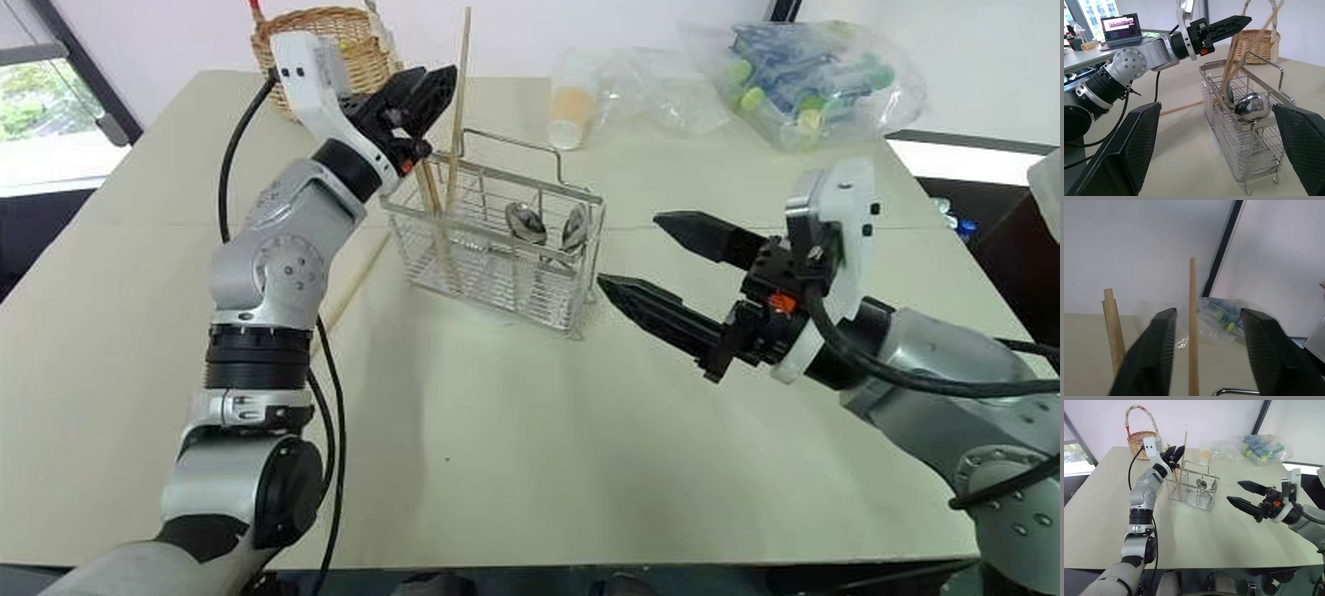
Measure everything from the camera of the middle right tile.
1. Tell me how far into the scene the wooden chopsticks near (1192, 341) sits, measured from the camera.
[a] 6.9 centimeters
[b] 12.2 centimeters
b
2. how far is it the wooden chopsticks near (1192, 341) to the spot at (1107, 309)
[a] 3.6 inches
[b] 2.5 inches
b
